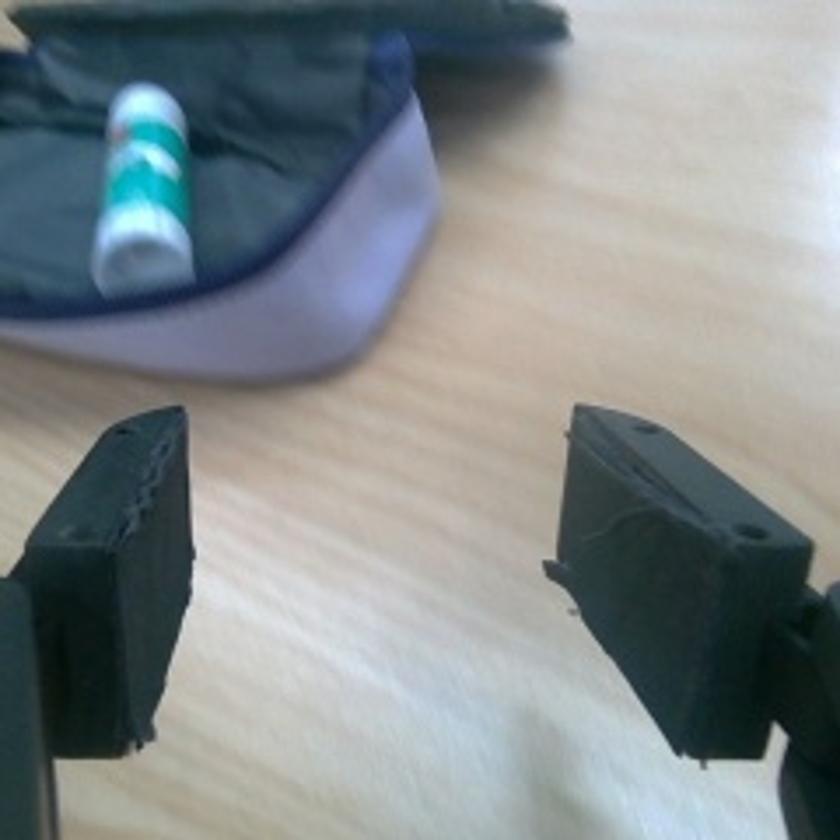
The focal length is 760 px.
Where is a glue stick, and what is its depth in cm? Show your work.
Location: (141, 183)
Edge pixels: (102, 190), (186, 186)
Span in pixels = √((186 - 102)² + (190 - 186)²) = 84 px
Actual span ≈ 2.3 cm
Depth = focal length · actual span / span in pixels = 760 · 2.3 / 84 = 20.8 cm
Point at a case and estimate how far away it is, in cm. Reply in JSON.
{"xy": [274, 323], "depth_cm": 17.8}
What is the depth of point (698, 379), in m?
0.176
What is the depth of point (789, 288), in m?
0.191
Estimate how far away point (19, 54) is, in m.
0.307
